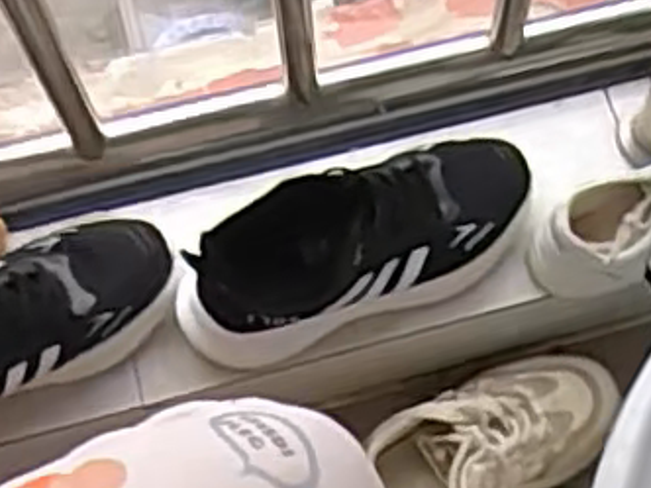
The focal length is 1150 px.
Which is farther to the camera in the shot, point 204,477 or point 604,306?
point 604,306

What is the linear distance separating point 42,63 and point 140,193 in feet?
0.902

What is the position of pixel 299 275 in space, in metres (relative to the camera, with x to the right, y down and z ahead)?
(-0.018, 0.022, 0.823)

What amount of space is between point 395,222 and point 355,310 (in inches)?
3.29

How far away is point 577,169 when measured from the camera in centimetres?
91.6

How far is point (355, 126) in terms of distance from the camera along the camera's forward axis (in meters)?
0.934

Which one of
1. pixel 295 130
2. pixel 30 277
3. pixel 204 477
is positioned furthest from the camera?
pixel 295 130

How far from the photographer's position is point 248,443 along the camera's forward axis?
429 millimetres

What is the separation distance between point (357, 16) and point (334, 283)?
0.930 ft

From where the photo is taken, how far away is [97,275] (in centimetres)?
85.3

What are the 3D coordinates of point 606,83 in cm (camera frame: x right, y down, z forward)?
(23.3, -13.3, 93.8)

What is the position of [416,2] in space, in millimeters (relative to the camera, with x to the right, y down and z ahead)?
(79, -210, 997)

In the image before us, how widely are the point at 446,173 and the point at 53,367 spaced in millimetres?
323

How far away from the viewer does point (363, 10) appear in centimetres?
100.0

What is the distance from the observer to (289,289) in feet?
2.705

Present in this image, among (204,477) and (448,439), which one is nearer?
(204,477)

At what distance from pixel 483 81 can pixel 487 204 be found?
0.120 meters

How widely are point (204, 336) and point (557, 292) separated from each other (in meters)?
0.274

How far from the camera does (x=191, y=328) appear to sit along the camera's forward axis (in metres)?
0.874

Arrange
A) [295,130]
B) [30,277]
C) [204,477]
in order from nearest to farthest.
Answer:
[204,477], [30,277], [295,130]

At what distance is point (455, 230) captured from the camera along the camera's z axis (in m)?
0.861

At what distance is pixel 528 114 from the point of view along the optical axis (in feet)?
3.136
